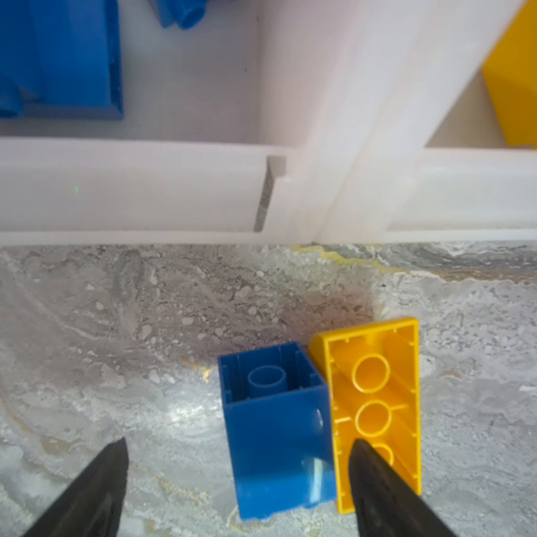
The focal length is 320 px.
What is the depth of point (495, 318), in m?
0.13
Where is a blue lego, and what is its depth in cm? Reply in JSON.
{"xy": [275, 390], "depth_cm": 9.7}
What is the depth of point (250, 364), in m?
0.12
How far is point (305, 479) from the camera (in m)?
0.10
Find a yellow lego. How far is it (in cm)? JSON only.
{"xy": [365, 359], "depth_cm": 10.6}
